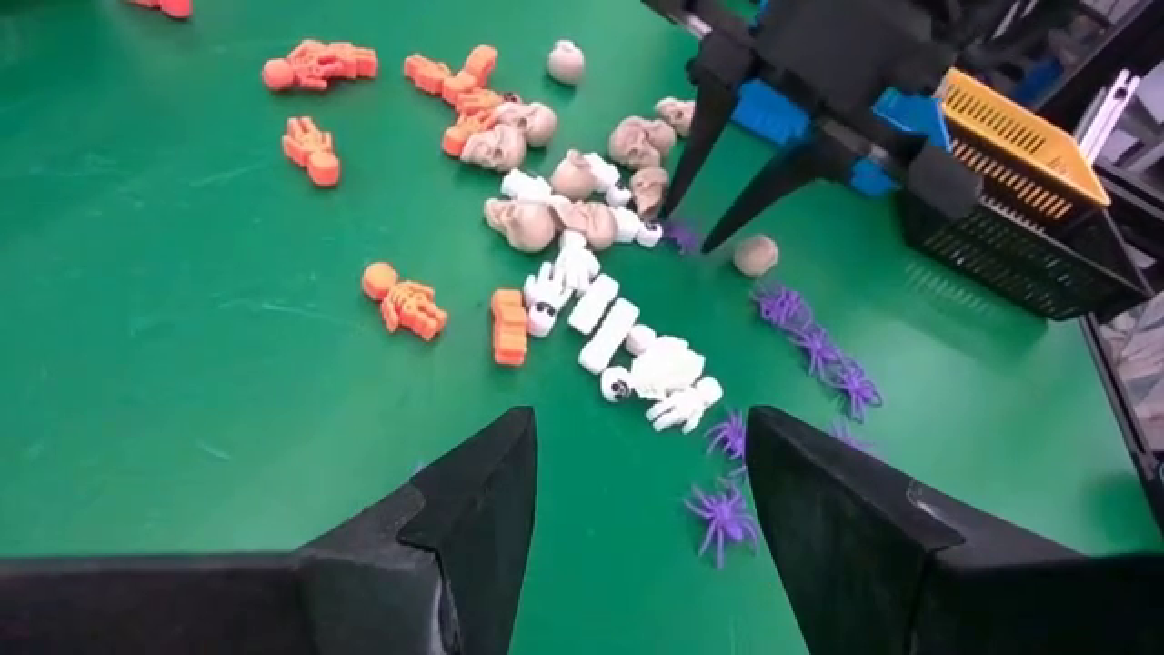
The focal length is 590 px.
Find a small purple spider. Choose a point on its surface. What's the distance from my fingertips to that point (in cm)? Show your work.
Where the fingertips would meet: at (640, 433), depth ≈ 11.0 cm
Small purple spider: at (813, 339), depth ≈ 30.8 cm
Ahead = object depth - fingertip depth = 30.8 - 11.0 = 19.8 cm
Right of the fingertips ≈ 10.9 cm
Down from the fingertips ≈ -1.5 cm
Straight-line distance = √(ahead² + right² + down²) = √(19.8² + 10.9² + (-1.5)²) = 22.7 cm
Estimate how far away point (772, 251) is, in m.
0.314
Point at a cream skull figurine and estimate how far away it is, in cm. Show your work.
Pixel: (495, 146)
Edges: (468, 139), (525, 153)
Apparent span = √((525 - 468)² + (153 - 139)²) = 59 px
Actual span ≈ 2.6 cm
Distance from the camera = focal length · actual span / apparent span = 590 · 2.6 / 59 = 26.0 cm
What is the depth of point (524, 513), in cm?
9.2
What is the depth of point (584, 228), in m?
0.258
